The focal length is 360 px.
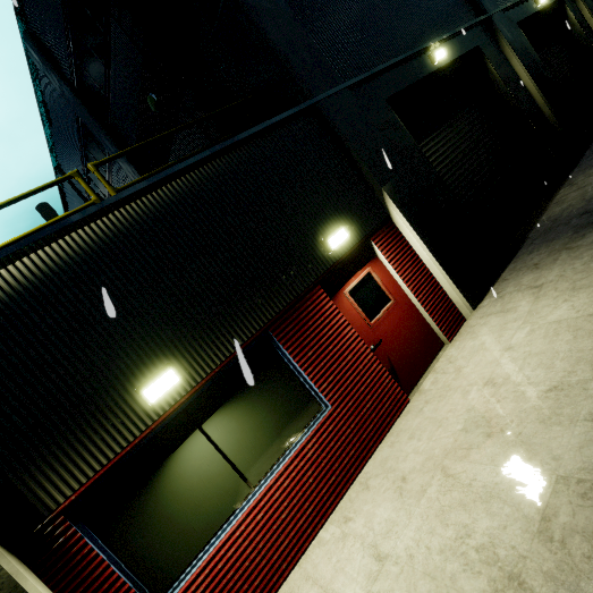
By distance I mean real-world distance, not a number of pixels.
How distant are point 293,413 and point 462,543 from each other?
8.43 ft

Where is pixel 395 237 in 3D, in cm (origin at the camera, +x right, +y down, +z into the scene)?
(186, -110, 690)

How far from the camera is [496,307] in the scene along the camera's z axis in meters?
6.54

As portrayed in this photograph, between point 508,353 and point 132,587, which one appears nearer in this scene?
point 132,587

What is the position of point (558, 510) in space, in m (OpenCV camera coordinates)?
(2.13, 1.75, 2.90)

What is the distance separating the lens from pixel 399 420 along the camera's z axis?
218 inches

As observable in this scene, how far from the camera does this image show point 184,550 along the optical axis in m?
4.13

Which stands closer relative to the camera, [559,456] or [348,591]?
[559,456]

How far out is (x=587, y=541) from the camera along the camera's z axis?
8.48 ft

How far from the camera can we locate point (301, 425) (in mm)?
5184

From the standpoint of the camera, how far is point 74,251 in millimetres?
4392

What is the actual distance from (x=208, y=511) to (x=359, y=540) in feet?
6.03

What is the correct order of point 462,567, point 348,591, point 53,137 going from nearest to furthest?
1. point 462,567
2. point 348,591
3. point 53,137

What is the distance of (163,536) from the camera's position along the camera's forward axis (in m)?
4.08

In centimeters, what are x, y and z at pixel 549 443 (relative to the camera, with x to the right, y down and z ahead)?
(245, 143, 348)

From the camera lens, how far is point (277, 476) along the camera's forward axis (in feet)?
15.5

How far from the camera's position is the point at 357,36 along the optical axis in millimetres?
8035

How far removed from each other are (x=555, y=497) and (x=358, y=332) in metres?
3.44

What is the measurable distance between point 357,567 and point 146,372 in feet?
10.5

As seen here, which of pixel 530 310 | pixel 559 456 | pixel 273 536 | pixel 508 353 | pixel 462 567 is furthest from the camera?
pixel 530 310

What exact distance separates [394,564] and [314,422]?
2035 millimetres

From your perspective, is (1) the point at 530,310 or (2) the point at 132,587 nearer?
(2) the point at 132,587

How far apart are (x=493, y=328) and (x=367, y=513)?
360cm
